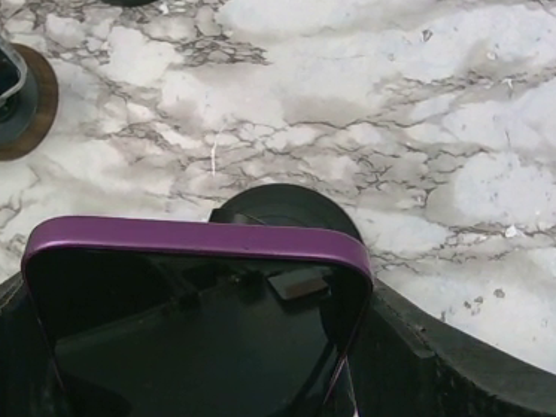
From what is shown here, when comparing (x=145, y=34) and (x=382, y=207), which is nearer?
(x=382, y=207)

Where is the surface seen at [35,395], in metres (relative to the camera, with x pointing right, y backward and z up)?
(-0.053, -0.122, -0.041)

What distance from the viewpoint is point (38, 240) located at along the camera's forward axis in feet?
0.354

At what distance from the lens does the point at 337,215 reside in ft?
1.213

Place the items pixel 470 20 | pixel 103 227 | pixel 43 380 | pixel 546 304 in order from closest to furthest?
pixel 103 227 → pixel 43 380 → pixel 546 304 → pixel 470 20

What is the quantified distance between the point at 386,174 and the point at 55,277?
0.952ft

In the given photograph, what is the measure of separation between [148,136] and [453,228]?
0.215 meters

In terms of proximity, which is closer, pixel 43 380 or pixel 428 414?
pixel 428 414

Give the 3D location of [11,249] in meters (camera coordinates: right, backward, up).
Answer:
(-0.205, -0.430, -0.032)

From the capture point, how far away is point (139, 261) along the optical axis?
11.2 cm

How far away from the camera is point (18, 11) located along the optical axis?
1.471 ft

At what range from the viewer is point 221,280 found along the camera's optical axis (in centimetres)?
11.8

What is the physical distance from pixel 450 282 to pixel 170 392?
25.6 centimetres

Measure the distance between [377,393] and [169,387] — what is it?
0.181 feet

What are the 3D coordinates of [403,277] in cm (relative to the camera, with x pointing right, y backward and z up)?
(7.7, -37.1, -4.3)

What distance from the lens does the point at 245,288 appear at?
120 millimetres

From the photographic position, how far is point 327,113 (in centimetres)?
39.0

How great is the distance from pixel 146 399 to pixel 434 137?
0.278 metres

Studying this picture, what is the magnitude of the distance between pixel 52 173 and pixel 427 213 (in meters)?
0.270

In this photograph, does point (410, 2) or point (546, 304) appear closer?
point (546, 304)

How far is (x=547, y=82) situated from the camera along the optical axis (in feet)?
1.196

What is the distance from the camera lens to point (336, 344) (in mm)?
135

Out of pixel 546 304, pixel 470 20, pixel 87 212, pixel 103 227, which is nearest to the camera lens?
pixel 103 227
